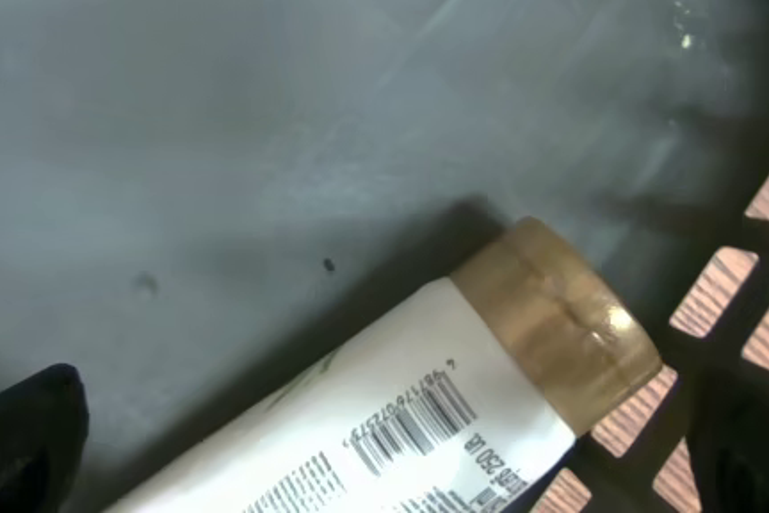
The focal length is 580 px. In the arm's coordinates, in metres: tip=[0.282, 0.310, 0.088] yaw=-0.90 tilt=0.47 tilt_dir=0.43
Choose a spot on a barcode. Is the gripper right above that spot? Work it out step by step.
Barcode: pixel (431, 414)
Where the gripper would land: (352, 347)
Error right in the image ≈ 0.016 m
Error up in the image ≈ -0.011 m
Image right, in the arm's axes = (cos(yaw), sin(yaw)) = (cos(-0.90), sin(-0.90)) = (0.622, -0.783)
Image up, in the arm's axes = (-sin(yaw), cos(yaw)) = (0.783, 0.622)
Move = error right × image right + error up × image up = 0.016 × (0.622, -0.783) + (-0.011) × (0.783, 0.622) = (0.001, -0.019) m
New position = tip + move = (0.282, 0.310) + (0.001, -0.019) = (0.283, 0.291) m
Distance to move = √(0.001² + (-0.019)²) = 0.019 m
Lined up (within 0.02 m)? 0.019 < 0.02, so yes
